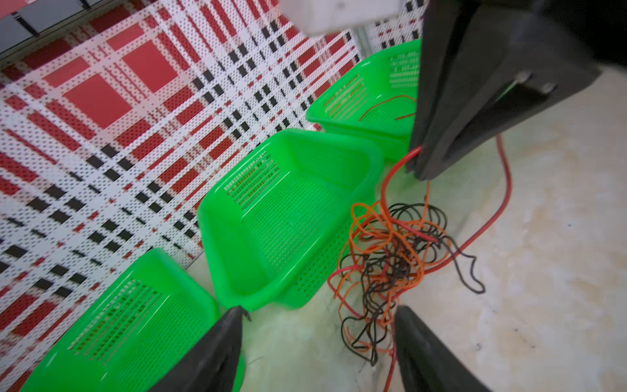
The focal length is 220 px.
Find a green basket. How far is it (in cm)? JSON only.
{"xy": [275, 211], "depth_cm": 48.8}
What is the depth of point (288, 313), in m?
0.307
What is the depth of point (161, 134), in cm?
49.8
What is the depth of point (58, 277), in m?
0.444
